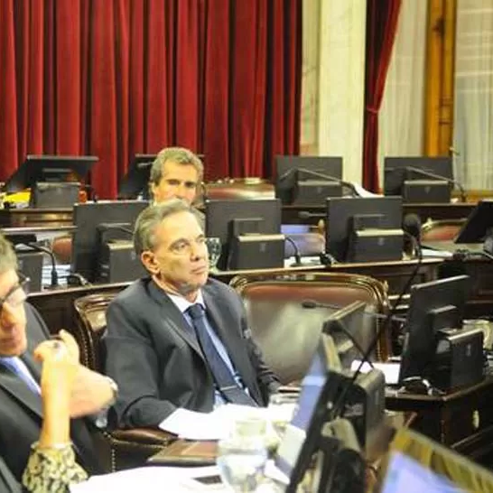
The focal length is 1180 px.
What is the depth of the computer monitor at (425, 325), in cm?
337.7
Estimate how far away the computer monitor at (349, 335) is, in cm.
244.7
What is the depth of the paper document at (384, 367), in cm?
360.2
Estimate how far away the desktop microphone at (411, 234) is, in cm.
773.0
